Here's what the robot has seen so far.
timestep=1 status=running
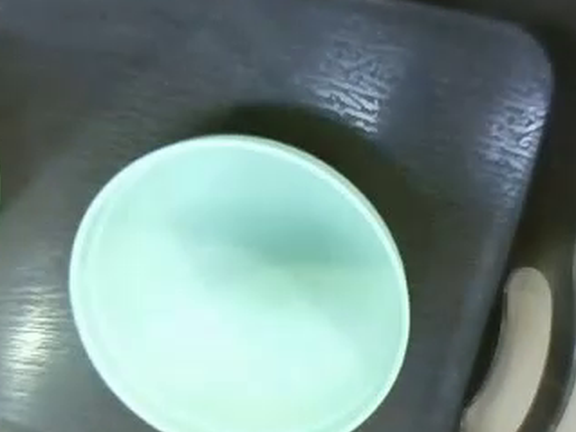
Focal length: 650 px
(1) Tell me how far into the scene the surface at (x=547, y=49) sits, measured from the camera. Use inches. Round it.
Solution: about 8 in
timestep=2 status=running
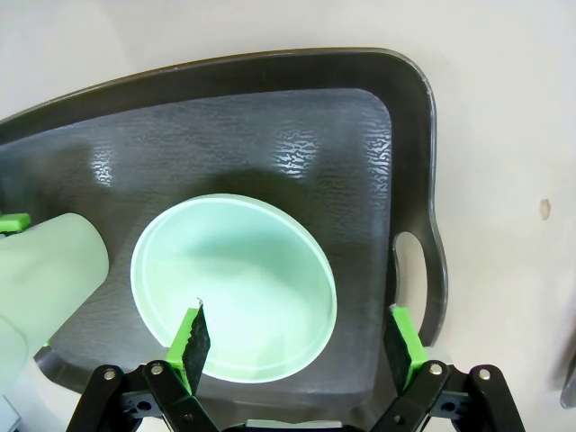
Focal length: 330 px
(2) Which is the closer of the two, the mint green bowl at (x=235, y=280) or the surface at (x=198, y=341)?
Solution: the surface at (x=198, y=341)
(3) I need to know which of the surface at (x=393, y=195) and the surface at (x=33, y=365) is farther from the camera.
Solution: the surface at (x=33, y=365)
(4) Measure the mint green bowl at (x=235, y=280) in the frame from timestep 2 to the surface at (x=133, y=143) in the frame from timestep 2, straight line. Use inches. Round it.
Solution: about 5 in
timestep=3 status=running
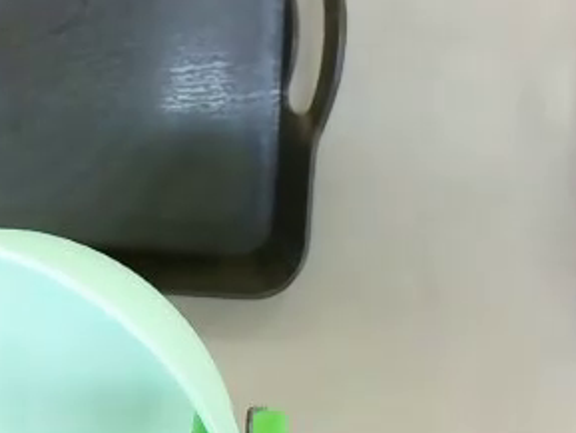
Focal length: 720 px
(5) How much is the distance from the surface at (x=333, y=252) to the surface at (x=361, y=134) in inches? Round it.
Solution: about 3 in
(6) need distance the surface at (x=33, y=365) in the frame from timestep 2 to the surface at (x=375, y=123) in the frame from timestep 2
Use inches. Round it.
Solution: about 20 in
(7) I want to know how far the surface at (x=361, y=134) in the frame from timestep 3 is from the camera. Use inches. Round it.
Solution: about 16 in
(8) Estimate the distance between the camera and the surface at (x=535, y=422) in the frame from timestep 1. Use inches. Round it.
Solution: about 9 in
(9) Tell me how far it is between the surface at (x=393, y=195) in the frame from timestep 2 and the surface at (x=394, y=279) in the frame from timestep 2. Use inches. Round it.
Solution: about 2 in
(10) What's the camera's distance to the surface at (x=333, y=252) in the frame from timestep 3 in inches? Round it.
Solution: about 16 in
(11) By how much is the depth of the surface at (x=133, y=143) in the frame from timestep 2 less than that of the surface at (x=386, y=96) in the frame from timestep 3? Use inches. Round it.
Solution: 8 in
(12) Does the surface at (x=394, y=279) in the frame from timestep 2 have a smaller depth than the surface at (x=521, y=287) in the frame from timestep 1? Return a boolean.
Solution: true
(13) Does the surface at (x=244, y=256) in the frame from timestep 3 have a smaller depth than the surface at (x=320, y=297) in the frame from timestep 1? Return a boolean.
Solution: false
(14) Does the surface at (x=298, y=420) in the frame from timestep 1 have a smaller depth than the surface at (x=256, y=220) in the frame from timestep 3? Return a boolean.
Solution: true
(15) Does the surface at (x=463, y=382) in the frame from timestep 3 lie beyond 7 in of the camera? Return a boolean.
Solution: true
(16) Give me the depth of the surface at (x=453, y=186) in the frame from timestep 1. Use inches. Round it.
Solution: about 9 in
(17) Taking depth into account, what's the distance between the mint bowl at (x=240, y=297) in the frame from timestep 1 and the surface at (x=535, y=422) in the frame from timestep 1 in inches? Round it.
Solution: about 5 in
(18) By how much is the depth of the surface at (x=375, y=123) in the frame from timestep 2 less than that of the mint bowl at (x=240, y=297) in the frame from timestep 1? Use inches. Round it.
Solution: 3 in
